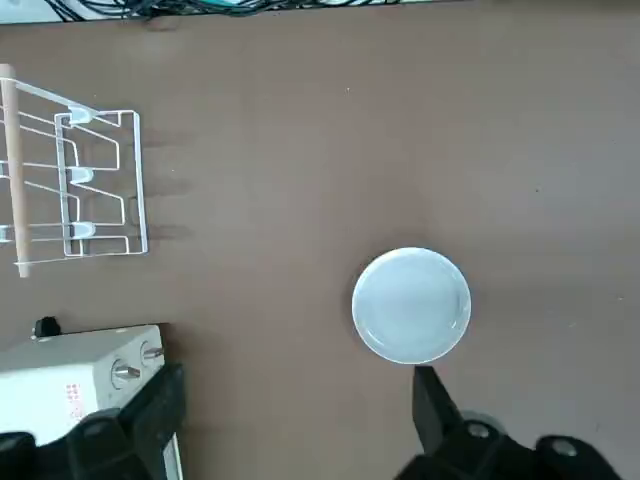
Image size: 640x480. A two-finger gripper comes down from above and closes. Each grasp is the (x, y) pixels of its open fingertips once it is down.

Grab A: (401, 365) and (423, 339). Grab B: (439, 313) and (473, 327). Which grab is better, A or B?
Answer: B

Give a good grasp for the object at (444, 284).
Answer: [[397, 244], [399, 273]]

